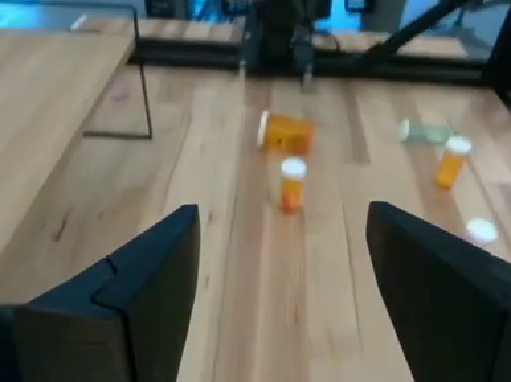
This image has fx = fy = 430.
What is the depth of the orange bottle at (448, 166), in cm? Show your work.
True size ~ 6.5 cm
Opposite edges: (439, 184), (463, 137)
Size in the image = sqrt((463 - 439)**2 + (184 - 137)**2) = 53 px
Distance = focal length * true size / size in the image = 430 * 6.5 / 53 = 52.7 cm
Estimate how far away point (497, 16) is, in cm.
281.8
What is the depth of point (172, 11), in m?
2.59
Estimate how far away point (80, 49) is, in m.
0.45
